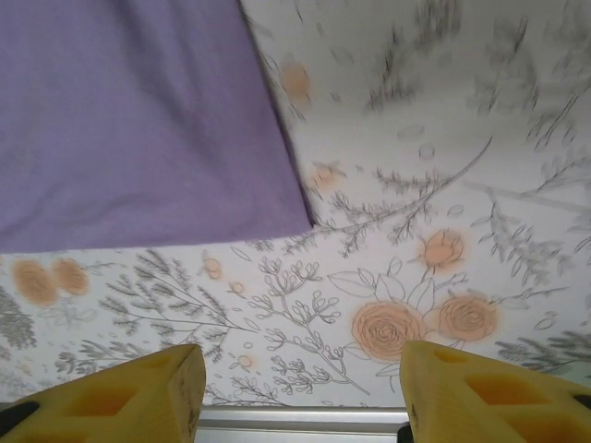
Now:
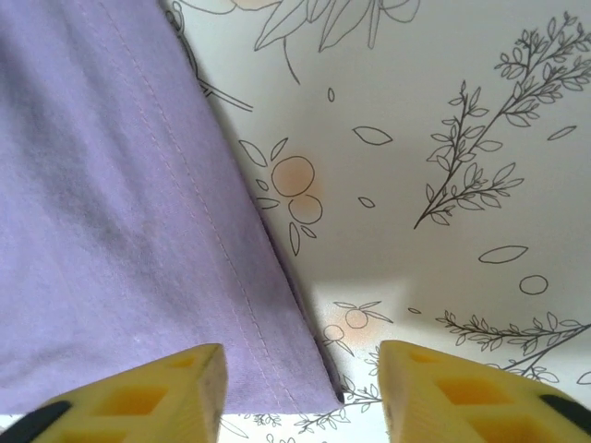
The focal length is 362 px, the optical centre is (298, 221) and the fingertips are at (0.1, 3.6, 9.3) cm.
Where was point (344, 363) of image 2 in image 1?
[316, 204]
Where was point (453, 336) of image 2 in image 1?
[381, 184]
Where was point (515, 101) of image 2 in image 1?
[421, 37]
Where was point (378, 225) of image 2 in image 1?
[340, 112]
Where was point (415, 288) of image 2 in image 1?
[360, 152]
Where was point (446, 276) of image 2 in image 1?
[378, 144]
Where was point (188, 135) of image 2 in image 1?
[231, 48]
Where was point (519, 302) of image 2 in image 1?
[418, 161]
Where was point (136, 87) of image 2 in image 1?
[201, 14]
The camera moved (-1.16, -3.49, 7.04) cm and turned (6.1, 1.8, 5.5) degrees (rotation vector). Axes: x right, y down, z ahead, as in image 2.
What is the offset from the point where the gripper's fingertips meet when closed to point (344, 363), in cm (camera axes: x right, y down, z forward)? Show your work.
Match in image 1: (316, 204)
Lens distortion: small
With the camera's turn undone = (316, 204) rotated by (-6.1, -1.8, -5.5) degrees = (305, 241)
Parallax in y = 241 - 363 = -122 px
Pixels from centre = 241 - 221 = 20 px
Depth = (focal length * move down - pixels from centre * move ahead) / parallax = (362 * (-3.49) - 20 * 7.04) / (-122) = (-1263.38 - 140.8) / (-122) = -1404.18 / (-122) = 11.5 cm
Right of the camera = (x - centre x) * depth / focal length = (344 - 298) * 11.5 / 362 = 1.5 cm
Down from the camera = (y - centre y) * depth / focal length = (363 - 221) * 11.5 / 362 = 4.5 cm
Offset = (right, down, depth) - fingertips = (1.5, 4.5, 11.5) - (0.1, 3.6, 9.3) = (1.4, 0.9, 2.2) cm
Is that point where the fingertips would close? no
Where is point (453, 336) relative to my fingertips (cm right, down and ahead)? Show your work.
Match in image 1: (381, 184)
Lens distortion: small
With the camera's turn undone = (381, 184) rotated by (-6.1, -1.8, -5.5) degrees = (367, 216)
Parallax in y = 216 - 336 = -120 px
Pixels from centre = 216 - 221 = -5 px
Depth = (focal length * move down - pixels from centre * move ahead) / parallax = (362 * (-3.49) - (-5) * 7.04) / (-120) = (-1263.38 - (-35.2)) / (-120) = -1228.18 / (-120) = 10.2 cm
Right of the camera = (x - centre x) * depth / focal length = (453 - 298) * 10.2 / 362 = 4.4 cm
Down from the camera = (y - centre y) * depth / focal length = (336 - 221) * 10.2 / 362 = 3.2 cm
Offset = (right, down, depth) - fingertips = (4.4, 3.2, 10.2) - (0.1, 3.6, 9.3) = (4.3, -0.4, 0.9) cm
Is that point where the fingertips would close? maybe
